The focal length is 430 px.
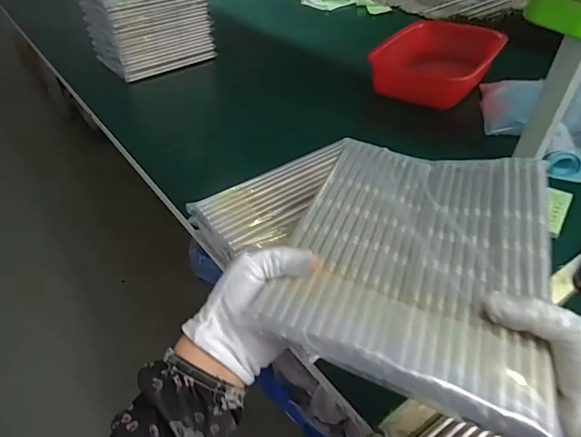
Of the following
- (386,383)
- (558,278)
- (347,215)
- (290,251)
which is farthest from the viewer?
(558,278)

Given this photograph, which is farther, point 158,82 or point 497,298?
point 158,82

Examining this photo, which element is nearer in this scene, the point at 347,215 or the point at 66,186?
the point at 347,215

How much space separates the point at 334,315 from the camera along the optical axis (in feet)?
0.907

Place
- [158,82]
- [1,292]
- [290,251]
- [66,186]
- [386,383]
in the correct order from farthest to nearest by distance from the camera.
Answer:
1. [66,186]
2. [1,292]
3. [158,82]
4. [290,251]
5. [386,383]

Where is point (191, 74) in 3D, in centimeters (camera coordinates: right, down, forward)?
(-25.3, -36.6, 107.9)

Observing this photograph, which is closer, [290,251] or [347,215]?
[290,251]

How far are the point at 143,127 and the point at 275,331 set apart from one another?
0.909 metres

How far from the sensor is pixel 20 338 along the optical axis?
5.593 ft

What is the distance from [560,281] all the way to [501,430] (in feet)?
1.150

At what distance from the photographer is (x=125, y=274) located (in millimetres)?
2187

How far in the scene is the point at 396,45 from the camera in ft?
3.145

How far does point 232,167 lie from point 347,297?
93.1 centimetres

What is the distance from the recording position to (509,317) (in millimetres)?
267

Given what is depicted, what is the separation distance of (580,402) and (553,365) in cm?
2.1

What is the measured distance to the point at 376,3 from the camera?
4.704 feet

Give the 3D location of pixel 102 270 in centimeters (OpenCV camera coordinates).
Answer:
(-92.3, 25.7, 206.3)

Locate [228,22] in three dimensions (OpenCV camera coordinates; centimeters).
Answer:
(-16.5, -51.8, 113.4)

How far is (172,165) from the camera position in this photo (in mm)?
1102

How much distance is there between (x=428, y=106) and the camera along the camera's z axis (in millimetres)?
904

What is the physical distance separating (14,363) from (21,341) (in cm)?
8.6

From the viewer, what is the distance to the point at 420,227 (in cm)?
35.1

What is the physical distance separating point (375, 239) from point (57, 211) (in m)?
1.961
